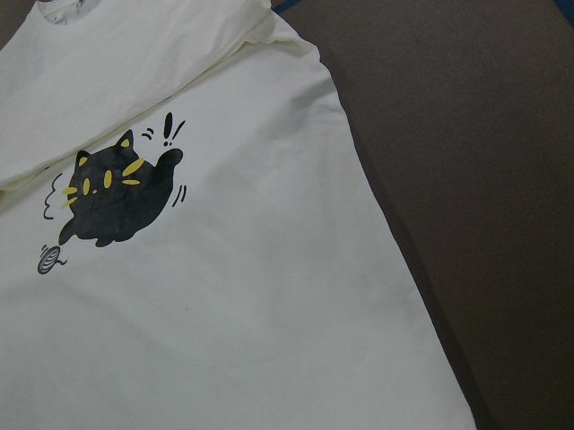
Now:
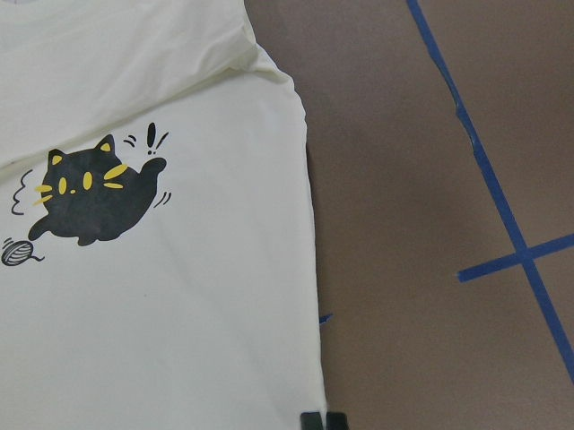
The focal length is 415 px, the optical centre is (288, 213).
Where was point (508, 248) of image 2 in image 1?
out of view
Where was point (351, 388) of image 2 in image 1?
out of view
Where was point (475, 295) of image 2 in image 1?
out of view
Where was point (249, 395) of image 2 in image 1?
out of view
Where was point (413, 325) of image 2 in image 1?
out of view
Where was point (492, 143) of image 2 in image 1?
out of view
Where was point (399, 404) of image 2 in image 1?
out of view
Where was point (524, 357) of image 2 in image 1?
out of view
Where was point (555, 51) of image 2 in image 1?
out of view
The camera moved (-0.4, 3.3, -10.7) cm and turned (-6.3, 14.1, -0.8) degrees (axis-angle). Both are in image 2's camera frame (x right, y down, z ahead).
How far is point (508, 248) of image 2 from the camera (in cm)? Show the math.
Same point in image 1: out of view, so can't triangulate
Estimated depth ≈ 35.6 cm
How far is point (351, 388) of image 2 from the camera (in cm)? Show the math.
Same point in image 1: out of view, so can't triangulate
Estimated depth ≈ 36.2 cm
